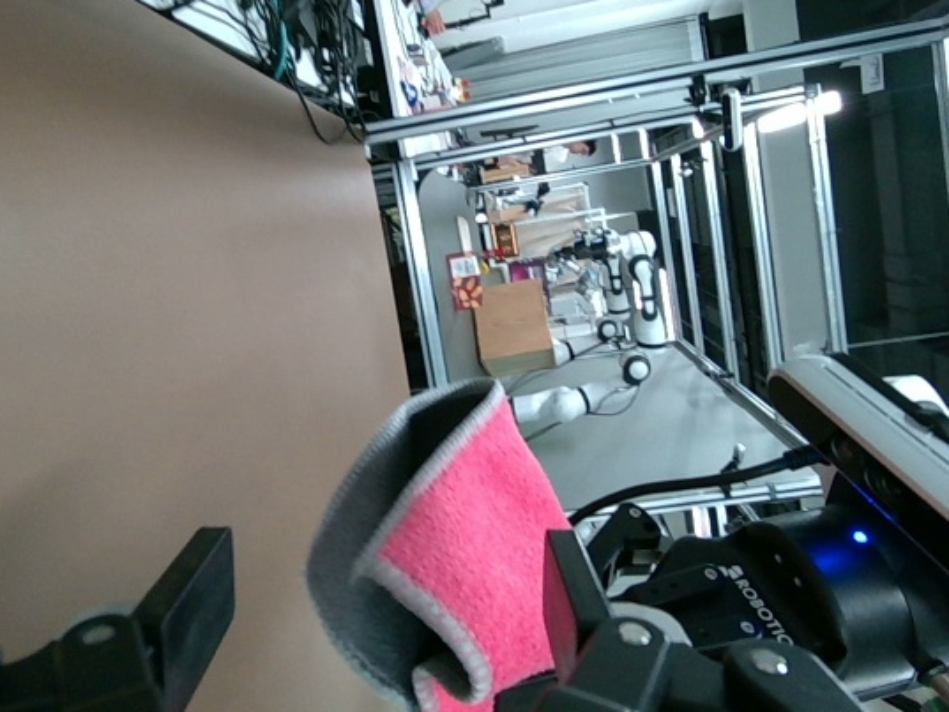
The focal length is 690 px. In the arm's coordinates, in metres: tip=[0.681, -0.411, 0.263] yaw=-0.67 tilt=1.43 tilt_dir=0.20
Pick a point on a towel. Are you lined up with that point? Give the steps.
Towel: at (462, 550)
Where the gripper would land, going straight down: left of the image
Error right in the image ~ 0.016 m
Error up in the image ~ 0.007 m
Image right, in the arm's axes = (cos(yaw), sin(yaw)) = (cos(-0.67), sin(-0.67)) = (0.784, -0.621)
Image up, in the arm's axes = (-sin(yaw), cos(yaw)) = (0.621, 0.784)
Move = error right * image right + error up * image up = 0.016 * (0.784, -0.621) + 0.007 * (0.621, 0.784) = (0.017, -0.004) m
New position = tip + move = (0.681, -0.411) + (0.017, -0.004) = (0.698, -0.415) m
Distance to move = sqrt(0.017**2 + (-0.004)**2) = 0.017 m
Lined up (within 0.02 m)? 0.017 < 0.02, so yes
